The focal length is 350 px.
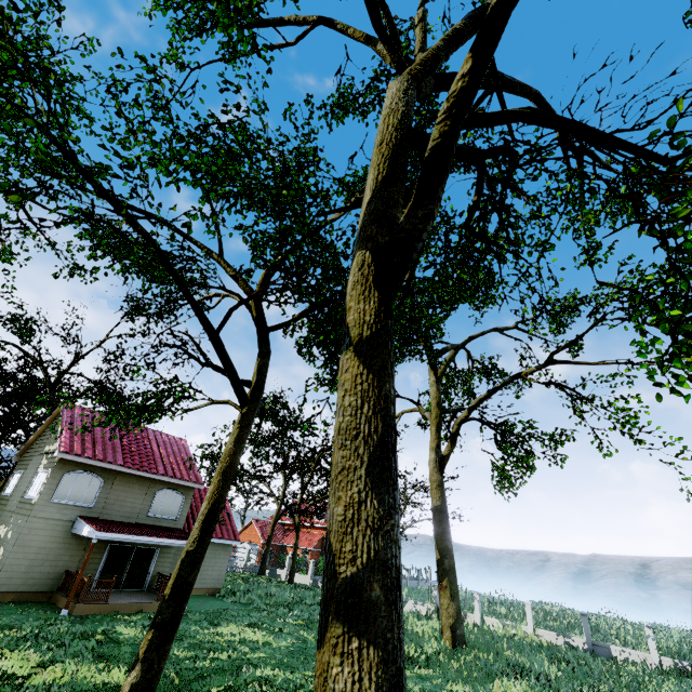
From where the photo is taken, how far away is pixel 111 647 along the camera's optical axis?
1198cm

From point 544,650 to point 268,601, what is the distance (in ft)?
54.5

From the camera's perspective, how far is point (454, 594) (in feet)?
61.1

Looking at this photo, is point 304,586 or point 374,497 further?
point 304,586

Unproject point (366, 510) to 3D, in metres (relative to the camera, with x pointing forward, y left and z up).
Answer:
(3.63, -0.21, -1.73)

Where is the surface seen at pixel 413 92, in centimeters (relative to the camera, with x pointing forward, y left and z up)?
(689, -135, 505)

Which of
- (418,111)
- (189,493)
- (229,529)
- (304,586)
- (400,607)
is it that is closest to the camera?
(400,607)

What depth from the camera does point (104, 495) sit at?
19.1m

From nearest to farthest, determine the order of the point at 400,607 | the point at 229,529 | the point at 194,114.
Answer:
the point at 400,607, the point at 194,114, the point at 229,529

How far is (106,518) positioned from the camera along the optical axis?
19.0 m

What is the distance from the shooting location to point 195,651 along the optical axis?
12297mm

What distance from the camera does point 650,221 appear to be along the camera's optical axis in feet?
21.5

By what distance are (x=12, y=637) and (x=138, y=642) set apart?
3.82 metres

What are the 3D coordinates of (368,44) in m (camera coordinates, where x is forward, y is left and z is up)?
(11.40, -0.73, 9.92)

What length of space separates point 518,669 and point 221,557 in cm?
1916

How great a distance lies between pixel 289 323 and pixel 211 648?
1285cm

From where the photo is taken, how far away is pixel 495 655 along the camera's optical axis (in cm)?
1712

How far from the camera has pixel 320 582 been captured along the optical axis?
1283 inches

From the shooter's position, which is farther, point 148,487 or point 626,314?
point 148,487

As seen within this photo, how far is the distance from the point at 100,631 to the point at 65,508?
7104 millimetres

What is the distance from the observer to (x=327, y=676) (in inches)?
124

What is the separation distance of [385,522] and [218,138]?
1468 cm

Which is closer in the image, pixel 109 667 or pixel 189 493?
pixel 109 667
